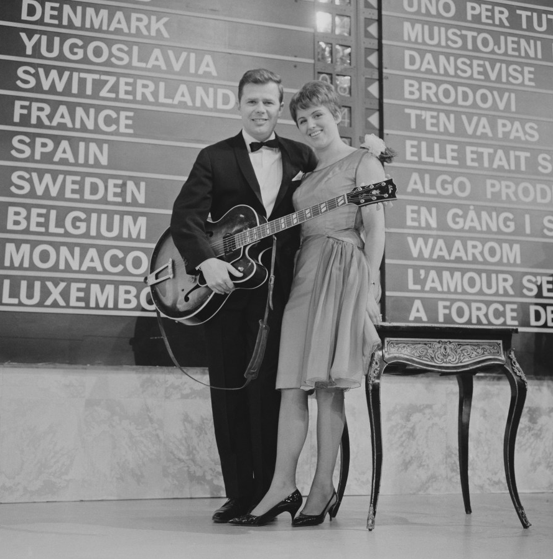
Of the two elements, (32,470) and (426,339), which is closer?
(426,339)

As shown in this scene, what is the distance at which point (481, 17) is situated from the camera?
413 centimetres

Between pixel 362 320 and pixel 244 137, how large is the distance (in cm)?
87

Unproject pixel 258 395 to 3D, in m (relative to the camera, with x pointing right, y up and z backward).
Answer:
(-0.06, -0.41, -2.60)

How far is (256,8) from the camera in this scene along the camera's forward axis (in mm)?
3813

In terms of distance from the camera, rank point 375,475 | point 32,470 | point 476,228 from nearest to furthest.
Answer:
point 375,475, point 32,470, point 476,228

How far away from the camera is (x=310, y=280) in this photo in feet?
8.44

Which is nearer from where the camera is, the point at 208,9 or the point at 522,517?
the point at 522,517

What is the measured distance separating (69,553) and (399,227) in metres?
2.47

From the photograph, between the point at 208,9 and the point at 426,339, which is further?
the point at 208,9

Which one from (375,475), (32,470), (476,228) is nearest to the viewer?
(375,475)

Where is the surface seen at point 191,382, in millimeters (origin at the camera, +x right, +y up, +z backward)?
(-397, -485, -3441)

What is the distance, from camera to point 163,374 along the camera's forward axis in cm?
341

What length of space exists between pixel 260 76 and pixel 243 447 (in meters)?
1.36

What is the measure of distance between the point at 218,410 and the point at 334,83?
1976mm

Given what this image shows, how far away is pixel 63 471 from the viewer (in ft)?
10.6

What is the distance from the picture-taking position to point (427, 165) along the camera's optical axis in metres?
3.89

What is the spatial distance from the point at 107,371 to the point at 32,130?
118cm

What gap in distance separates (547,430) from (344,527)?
187cm

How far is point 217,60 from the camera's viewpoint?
147 inches

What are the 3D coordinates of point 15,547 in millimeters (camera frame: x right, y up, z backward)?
(-671, -688, -1879)

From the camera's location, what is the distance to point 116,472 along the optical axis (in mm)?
3283

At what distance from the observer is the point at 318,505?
8.07ft
